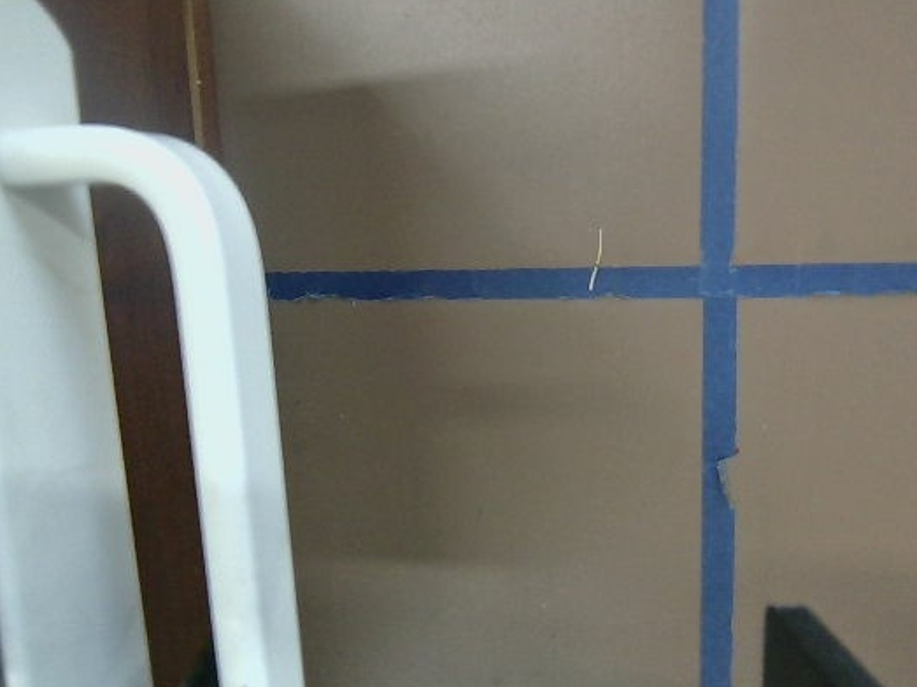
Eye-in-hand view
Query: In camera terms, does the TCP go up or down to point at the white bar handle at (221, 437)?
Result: up
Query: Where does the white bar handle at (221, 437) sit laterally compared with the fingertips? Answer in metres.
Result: left by 0.046
